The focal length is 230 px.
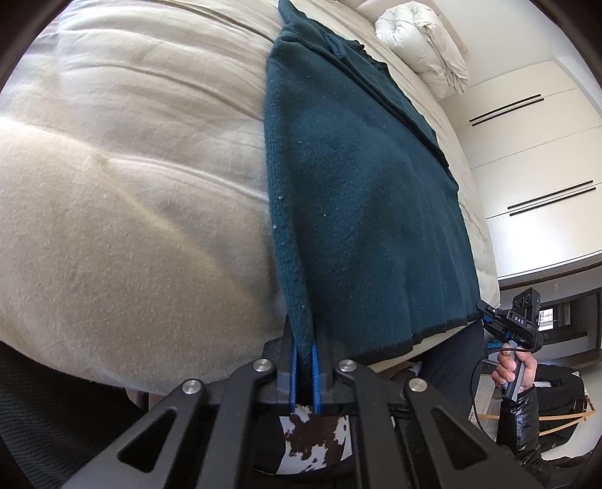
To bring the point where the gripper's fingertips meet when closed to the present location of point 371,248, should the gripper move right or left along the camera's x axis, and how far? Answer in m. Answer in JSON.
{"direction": "right", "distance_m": 0.052}

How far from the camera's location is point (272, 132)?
0.127m

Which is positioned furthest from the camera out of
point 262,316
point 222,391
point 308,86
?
point 308,86

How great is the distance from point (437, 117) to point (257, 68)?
97.4 centimetres

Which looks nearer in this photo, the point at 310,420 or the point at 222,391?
the point at 222,391

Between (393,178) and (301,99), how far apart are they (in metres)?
0.117

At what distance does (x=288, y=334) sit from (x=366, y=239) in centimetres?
9.3

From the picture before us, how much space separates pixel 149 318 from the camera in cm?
7.0

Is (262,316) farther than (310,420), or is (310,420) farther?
(310,420)

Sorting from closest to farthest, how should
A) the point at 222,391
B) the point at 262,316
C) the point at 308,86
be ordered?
1. the point at 222,391
2. the point at 262,316
3. the point at 308,86

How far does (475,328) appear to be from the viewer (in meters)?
0.346

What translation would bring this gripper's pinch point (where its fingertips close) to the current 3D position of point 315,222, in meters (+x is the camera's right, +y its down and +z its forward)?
(0.009, -0.056, 0.007)

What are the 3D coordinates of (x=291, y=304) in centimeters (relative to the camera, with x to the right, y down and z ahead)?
(-0.4, 2.0, 10.3)

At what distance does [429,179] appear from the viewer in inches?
12.27

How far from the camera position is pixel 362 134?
0.654 feet

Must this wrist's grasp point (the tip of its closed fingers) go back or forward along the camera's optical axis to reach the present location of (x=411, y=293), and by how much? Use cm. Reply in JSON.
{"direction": "forward", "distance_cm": 6.0}

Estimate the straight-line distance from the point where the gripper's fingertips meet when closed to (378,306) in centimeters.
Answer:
5.9

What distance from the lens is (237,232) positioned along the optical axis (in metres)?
0.103

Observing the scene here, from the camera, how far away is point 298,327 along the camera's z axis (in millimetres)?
100

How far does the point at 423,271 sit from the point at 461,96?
107.99 inches

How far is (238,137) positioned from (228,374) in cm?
12.3

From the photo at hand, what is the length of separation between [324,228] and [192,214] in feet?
0.258

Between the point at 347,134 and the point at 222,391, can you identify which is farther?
the point at 347,134

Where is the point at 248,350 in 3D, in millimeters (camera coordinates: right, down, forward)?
(-23, 41, 97)

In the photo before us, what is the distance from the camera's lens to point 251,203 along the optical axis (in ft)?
0.368

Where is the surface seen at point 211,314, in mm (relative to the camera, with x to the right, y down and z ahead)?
(-36, 23, 88)

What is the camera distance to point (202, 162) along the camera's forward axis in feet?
0.325
